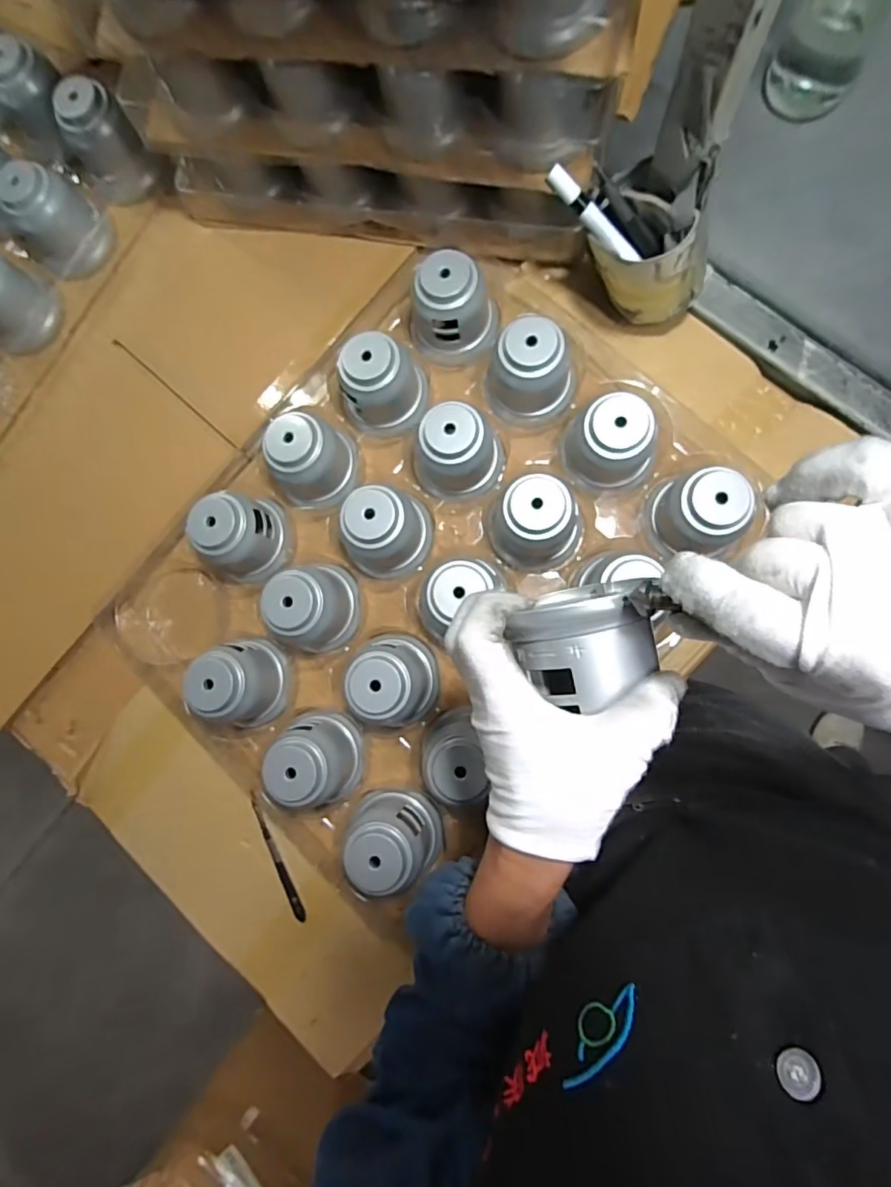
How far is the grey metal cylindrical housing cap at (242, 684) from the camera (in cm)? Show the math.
Edges: (181, 684), (290, 684)
Physical size: about 10.6 cm
Apparent size = 290 - 181 = 109 px
Focal length: about 550 px
Depth = focal length * physical size / apparent size = 550 * 10.6 / 109 = 53.5 cm
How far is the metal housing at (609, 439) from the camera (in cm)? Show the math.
Edges: (611, 392), (611, 488)
Physical size: about 9.0 cm
Apparent size = 488 - 392 = 96 px
Depth = focal length * physical size / apparent size = 550 * 9.0 / 96 = 51.6 cm
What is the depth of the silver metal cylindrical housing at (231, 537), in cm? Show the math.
Edges: (184, 535), (289, 535)
Physical size: about 10.5 cm
Apparent size = 289 - 184 = 105 px
Depth = focal length * physical size / apparent size = 550 * 10.5 / 105 = 55.0 cm
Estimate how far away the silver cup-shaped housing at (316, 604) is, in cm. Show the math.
Edges: (259, 608), (360, 608)
Physical size: about 9.9 cm
Apparent size = 360 - 259 = 101 px
Depth = focal length * physical size / apparent size = 550 * 9.9 / 101 = 53.9 cm
